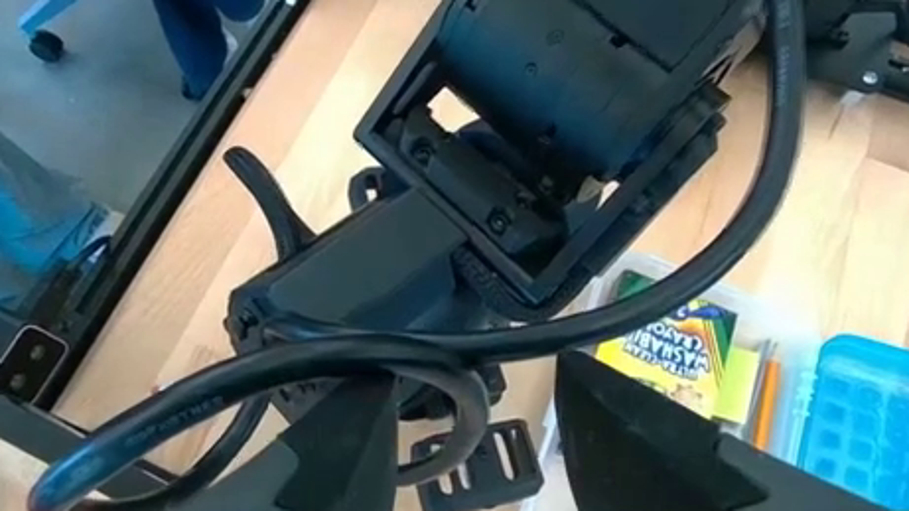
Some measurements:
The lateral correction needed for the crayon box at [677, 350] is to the right.
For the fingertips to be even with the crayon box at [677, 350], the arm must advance 23.2 cm.
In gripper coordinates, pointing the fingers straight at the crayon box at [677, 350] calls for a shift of 13.6 cm to the right and 11.4 cm down.
